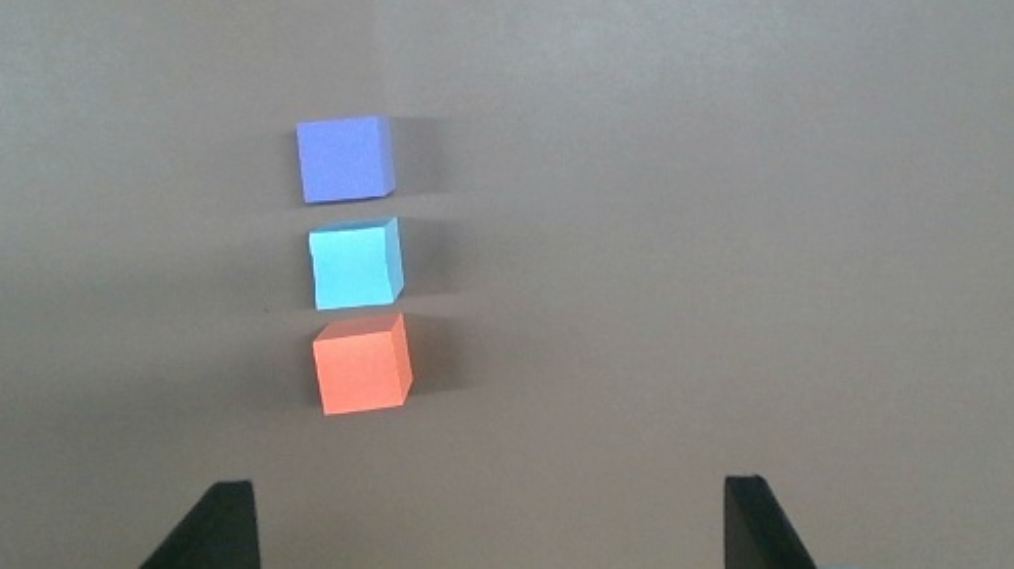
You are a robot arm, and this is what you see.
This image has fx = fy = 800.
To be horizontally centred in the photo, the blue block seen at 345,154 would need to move right.
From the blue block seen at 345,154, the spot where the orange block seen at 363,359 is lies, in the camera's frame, 0.01 m right, 0.16 m down and 0.02 m forward.
